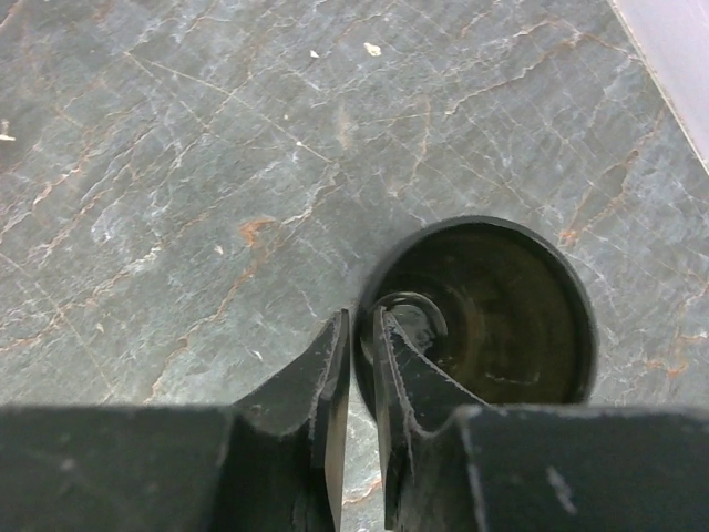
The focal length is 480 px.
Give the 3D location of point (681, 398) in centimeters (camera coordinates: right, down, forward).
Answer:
(19.3, 7.8, 27.4)

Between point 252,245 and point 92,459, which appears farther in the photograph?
point 252,245

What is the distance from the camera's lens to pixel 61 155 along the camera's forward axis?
0.258 metres

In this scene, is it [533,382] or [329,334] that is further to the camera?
[533,382]

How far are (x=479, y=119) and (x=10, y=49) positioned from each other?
261 mm

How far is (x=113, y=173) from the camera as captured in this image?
0.259 m

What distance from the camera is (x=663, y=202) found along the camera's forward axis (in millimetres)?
285

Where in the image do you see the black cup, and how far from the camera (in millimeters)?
(486, 316), 208 millimeters

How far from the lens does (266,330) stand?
258mm

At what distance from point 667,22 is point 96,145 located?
34.6cm

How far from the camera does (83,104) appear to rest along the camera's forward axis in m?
0.261

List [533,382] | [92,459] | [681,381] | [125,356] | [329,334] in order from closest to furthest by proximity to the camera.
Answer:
[92,459] < [329,334] < [533,382] < [125,356] < [681,381]

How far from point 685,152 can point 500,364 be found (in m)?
0.201

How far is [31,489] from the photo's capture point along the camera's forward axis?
3.1cm

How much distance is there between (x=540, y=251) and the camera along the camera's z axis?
17.3cm

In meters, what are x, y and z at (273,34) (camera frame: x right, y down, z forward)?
(-0.046, -0.132, 0.274)

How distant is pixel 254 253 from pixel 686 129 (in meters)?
0.274

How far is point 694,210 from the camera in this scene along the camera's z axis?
11.27 inches
